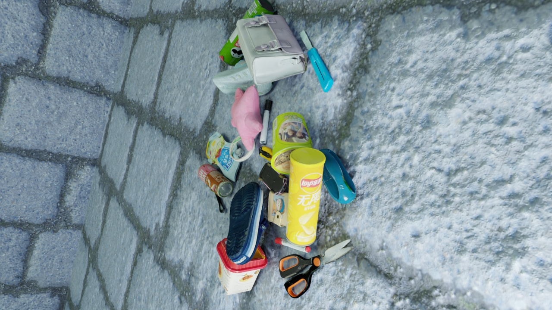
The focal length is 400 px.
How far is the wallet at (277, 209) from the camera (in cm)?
99.7
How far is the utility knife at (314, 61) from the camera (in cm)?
99.1
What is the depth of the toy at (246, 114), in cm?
112.0
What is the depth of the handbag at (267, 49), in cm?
104.5
